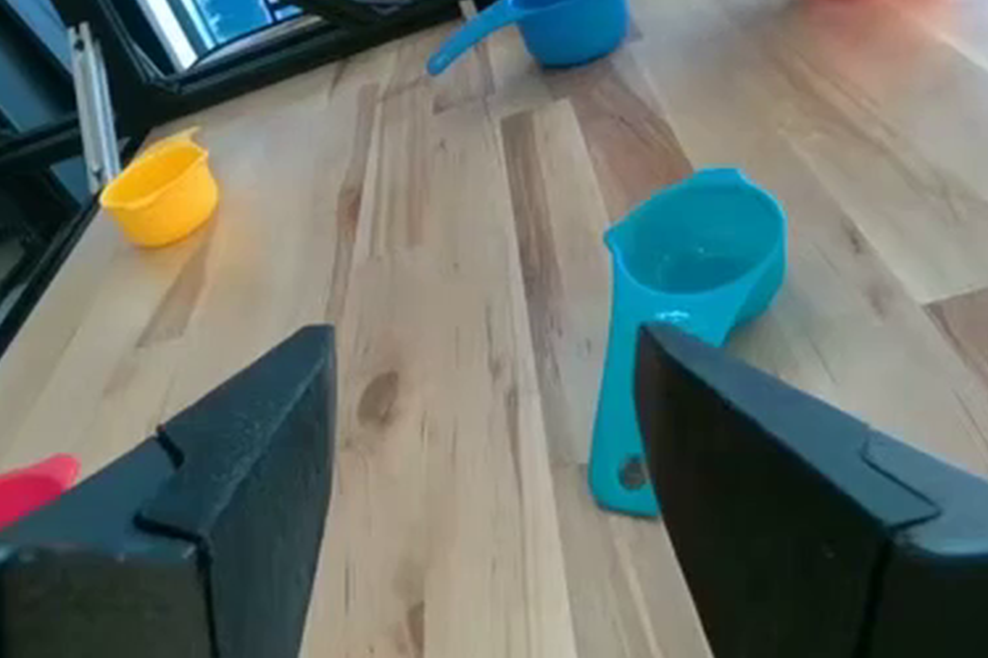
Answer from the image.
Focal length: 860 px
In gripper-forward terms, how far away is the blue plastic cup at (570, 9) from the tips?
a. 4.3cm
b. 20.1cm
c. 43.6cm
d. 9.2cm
c
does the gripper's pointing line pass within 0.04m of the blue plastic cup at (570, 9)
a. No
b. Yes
a
